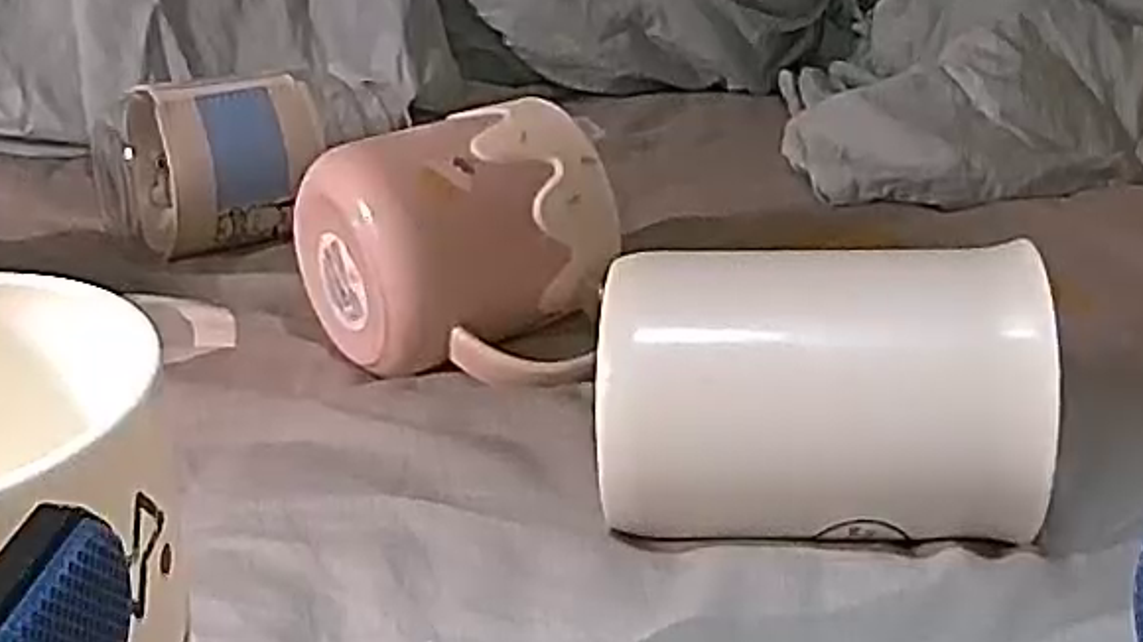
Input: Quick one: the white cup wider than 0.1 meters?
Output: No.
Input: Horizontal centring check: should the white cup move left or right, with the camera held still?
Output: Left.
